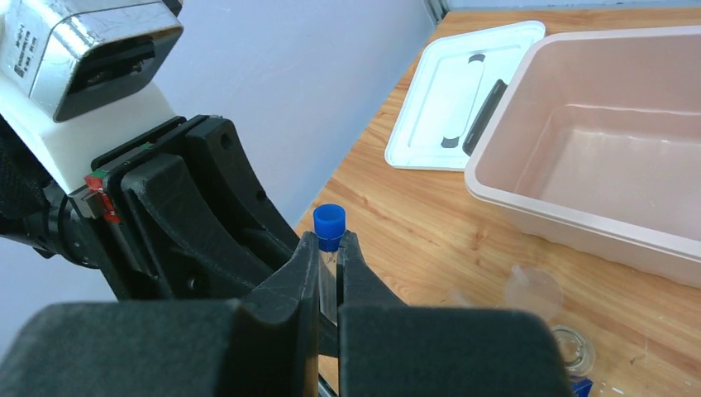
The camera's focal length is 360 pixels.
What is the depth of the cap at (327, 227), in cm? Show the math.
True size ≈ 1.2 cm
Edge pixels: (314, 227), (345, 227)
Apparent size = 345 - 314 = 31 px
Depth = focal length · true size / apparent size = 360 · 1.2 / 31 = 13.9 cm
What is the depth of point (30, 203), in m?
0.17
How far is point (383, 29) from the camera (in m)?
0.72
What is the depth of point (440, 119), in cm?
61.9
